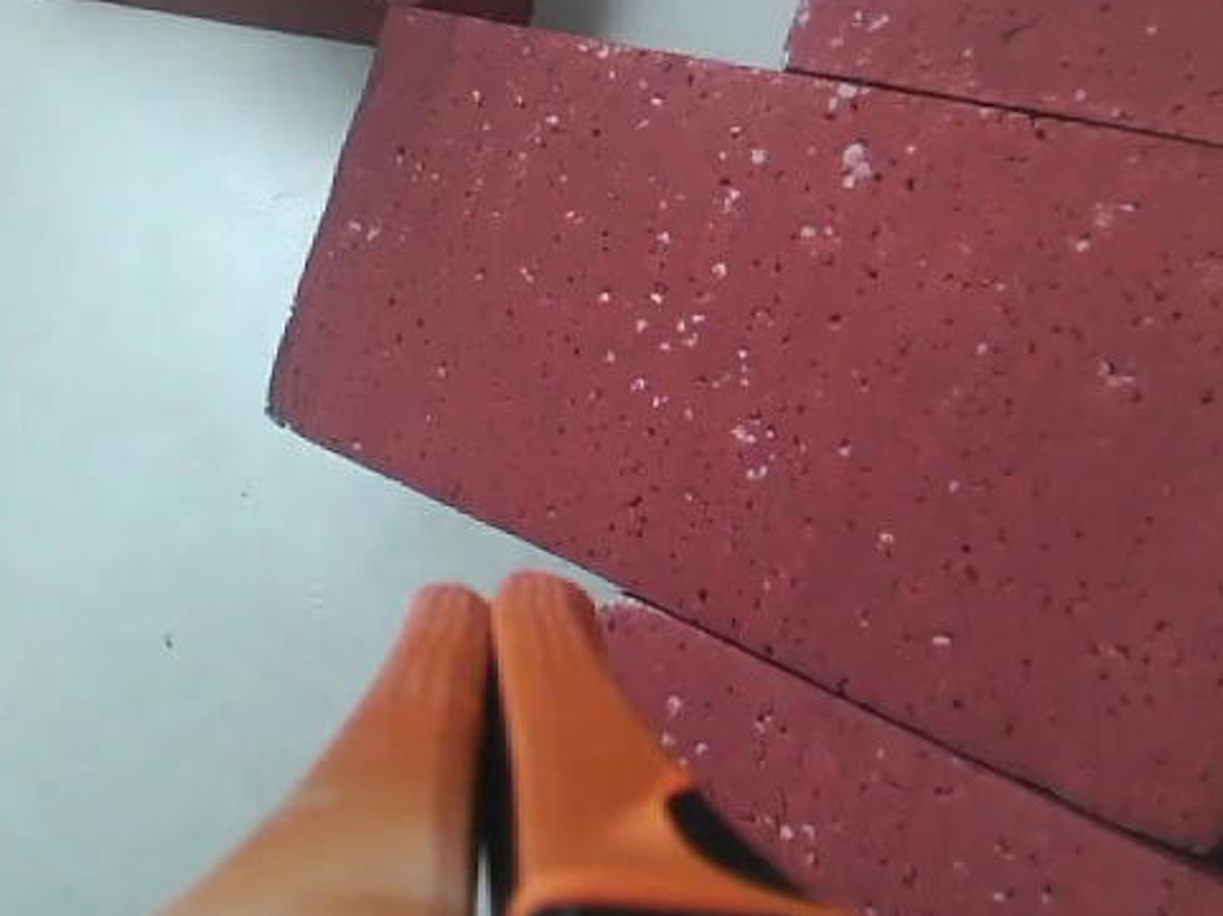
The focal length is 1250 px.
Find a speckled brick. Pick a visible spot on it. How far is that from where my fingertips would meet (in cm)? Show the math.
Where the fingertips would meet: at (496, 674), depth ≈ 12.0 cm
Speckled brick: at (921, 393), depth ≈ 24.5 cm
Ahead = object depth − fingertip depth = 24.5 − 12.0 = 12.5 cm
Right of the fingertips ≈ 8.2 cm
Down from the fingertips ≈ -2.2 cm
Distance = √(ahead² + right² + down²) = √(12.5² + 8.2² + (-2.2)²) = 15.1 cm
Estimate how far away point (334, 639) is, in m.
0.374
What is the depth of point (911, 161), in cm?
25.3
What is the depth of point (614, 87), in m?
0.293
